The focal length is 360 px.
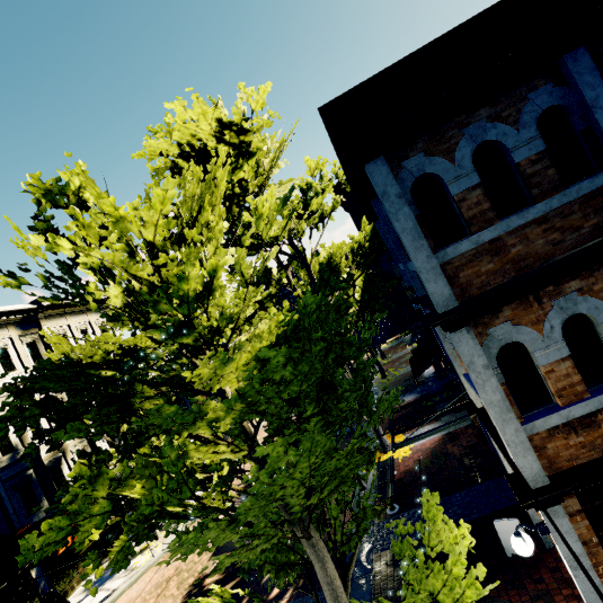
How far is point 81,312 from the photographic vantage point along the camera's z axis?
2513 centimetres

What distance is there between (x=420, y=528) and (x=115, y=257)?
18.5 feet

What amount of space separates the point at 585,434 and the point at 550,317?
176cm

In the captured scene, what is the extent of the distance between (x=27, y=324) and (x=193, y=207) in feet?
70.8

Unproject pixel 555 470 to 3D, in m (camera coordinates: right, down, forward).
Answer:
(3.72, 2.46, 5.21)

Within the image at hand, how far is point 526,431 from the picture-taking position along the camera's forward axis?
17.0ft

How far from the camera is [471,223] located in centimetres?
512

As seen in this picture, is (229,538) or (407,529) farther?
(407,529)

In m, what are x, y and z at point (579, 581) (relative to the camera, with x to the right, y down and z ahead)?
(3.98, 3.96, 5.14)

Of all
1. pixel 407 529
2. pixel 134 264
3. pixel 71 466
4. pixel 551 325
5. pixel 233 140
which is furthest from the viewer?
pixel 71 466

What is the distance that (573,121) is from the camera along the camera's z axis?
15.7 ft

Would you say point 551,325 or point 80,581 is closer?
point 551,325

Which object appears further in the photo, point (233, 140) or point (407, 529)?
point (233, 140)

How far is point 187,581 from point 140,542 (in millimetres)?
13137

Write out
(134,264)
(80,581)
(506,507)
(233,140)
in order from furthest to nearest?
(80,581)
(233,140)
(506,507)
(134,264)

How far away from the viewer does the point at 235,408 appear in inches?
177

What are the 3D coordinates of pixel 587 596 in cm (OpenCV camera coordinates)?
(408, 418, 514)

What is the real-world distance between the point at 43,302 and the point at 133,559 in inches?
574

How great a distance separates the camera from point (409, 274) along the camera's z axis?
320 inches

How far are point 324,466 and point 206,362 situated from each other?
2114mm

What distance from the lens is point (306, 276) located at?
15.5 metres

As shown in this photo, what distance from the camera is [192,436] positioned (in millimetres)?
5584

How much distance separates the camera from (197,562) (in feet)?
50.9
